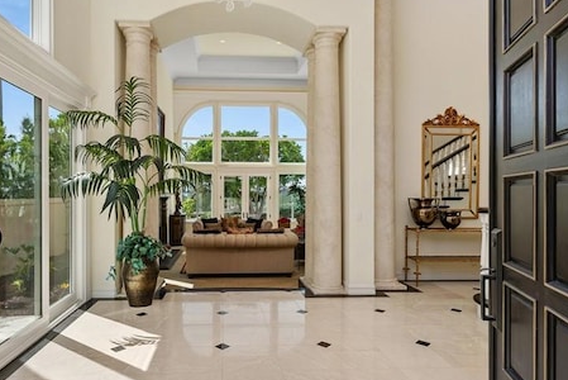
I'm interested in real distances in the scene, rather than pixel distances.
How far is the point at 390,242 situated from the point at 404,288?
2.26ft

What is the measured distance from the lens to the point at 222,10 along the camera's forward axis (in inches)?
214

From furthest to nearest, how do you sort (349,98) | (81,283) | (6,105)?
1. (349,98)
2. (81,283)
3. (6,105)

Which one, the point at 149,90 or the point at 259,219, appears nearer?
the point at 149,90

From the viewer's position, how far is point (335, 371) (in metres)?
3.13

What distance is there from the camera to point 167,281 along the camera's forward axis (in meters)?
6.13

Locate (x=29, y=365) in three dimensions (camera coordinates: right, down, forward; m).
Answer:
(-2.04, 1.41, 2.96)

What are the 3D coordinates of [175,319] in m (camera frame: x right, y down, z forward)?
(-1.20, 1.42, 4.22)

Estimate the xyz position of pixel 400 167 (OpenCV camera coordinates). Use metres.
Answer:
(1.78, -0.34, 6.44)

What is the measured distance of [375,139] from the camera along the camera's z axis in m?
5.85

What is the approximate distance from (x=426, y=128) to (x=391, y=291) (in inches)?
101

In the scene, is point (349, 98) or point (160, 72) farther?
point (160, 72)

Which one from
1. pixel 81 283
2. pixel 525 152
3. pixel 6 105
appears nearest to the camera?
pixel 525 152

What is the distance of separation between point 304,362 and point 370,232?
2653 mm

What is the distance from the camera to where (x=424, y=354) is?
3603 millimetres

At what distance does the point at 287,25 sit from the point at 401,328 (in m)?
4.28

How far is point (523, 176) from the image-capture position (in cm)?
148

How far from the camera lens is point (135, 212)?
456cm

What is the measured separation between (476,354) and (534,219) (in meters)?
2.76

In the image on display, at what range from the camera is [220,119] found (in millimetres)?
11308

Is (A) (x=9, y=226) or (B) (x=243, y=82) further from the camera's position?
(B) (x=243, y=82)

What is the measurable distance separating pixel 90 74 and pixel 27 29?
124 cm

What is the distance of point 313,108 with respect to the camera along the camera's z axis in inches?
233
